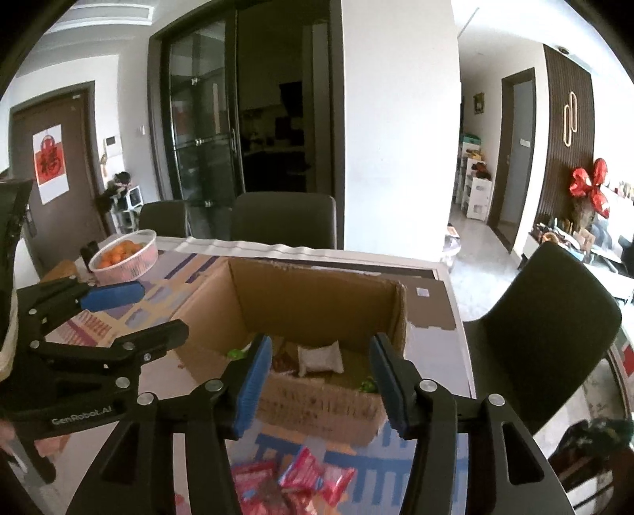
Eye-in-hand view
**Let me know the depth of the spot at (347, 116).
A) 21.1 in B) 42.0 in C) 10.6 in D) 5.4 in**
B) 42.0 in

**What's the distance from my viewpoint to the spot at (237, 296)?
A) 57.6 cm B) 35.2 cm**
B) 35.2 cm

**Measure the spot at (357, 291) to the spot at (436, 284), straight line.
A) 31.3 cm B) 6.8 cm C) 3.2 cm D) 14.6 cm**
A) 31.3 cm

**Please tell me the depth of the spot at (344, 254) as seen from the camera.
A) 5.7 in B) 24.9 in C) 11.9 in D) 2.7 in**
B) 24.9 in

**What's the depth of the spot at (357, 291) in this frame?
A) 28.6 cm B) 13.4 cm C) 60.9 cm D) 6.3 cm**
A) 28.6 cm

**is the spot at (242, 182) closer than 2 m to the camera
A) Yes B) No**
A) Yes

